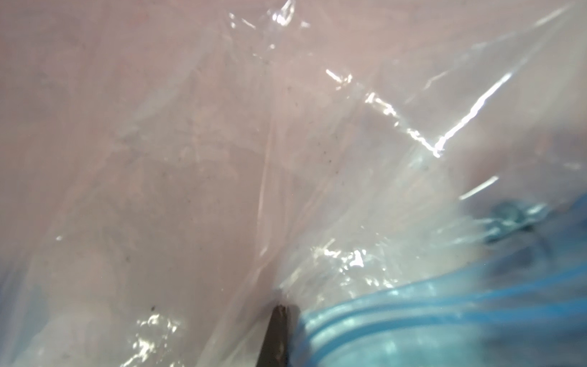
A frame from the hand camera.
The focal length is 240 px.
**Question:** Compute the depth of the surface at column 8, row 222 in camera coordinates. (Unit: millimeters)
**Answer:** 77 millimetres

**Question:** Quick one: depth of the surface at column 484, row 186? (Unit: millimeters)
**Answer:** 93 millimetres

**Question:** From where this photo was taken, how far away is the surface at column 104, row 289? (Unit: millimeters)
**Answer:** 85 millimetres

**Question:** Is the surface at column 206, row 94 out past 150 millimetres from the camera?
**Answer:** no

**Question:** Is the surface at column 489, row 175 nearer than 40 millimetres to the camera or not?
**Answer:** no

